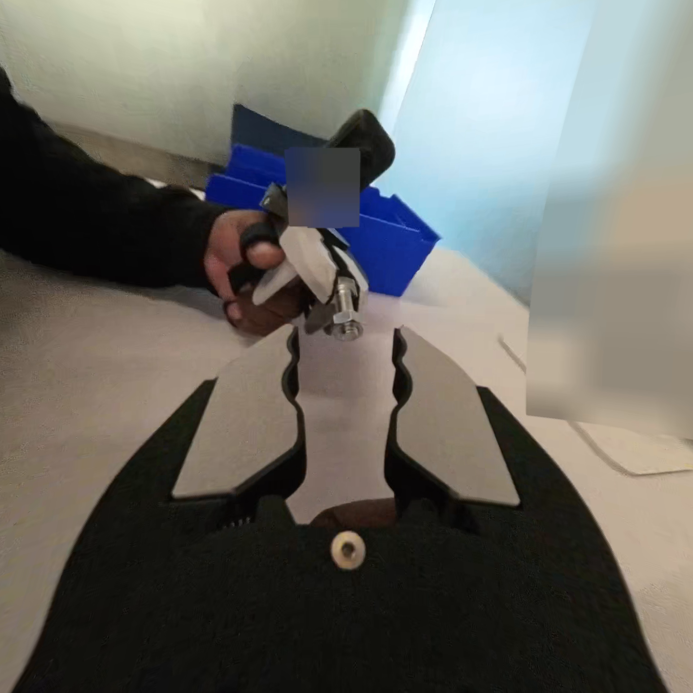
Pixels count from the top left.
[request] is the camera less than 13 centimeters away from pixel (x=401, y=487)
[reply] yep
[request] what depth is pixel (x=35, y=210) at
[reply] 24.1 centimeters
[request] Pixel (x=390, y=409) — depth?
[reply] 26.0 centimeters
